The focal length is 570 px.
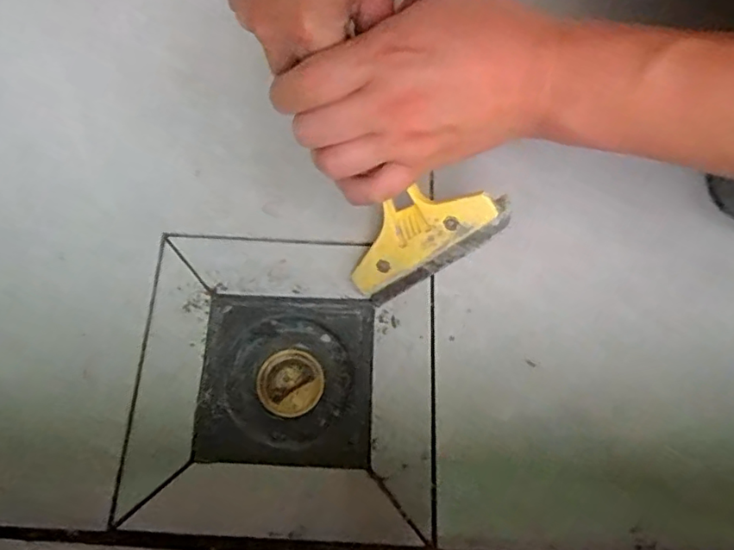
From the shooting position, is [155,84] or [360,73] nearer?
[360,73]

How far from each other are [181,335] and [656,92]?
283 mm

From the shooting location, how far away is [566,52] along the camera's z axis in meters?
0.264

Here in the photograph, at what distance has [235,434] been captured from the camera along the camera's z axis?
0.335 meters

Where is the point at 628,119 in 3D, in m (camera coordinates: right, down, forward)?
(0.116, -0.069, 0.258)

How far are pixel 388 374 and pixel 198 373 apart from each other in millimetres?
114

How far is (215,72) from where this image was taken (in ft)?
1.328

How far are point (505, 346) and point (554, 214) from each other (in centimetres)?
9.7

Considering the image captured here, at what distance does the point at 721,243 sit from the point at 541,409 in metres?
0.170

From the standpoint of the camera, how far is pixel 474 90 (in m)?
0.278

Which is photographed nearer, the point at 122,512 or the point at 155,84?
the point at 122,512

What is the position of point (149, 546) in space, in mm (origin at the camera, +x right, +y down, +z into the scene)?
(-115, 144, 299)

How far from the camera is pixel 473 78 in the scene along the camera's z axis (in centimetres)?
27.5

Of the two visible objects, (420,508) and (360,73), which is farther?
(420,508)

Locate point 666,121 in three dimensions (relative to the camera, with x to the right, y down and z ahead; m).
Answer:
(0.129, -0.066, 0.251)

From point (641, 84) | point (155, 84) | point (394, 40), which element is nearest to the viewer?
point (641, 84)

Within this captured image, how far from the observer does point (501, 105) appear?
0.928 ft

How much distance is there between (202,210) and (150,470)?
166mm

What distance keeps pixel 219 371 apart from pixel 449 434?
0.142 meters

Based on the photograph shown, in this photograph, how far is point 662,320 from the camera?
0.369 meters

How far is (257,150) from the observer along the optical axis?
0.387 metres

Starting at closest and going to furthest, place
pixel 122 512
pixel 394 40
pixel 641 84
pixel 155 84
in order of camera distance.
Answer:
pixel 641 84 < pixel 394 40 < pixel 122 512 < pixel 155 84

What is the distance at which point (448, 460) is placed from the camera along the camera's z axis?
12.66 inches
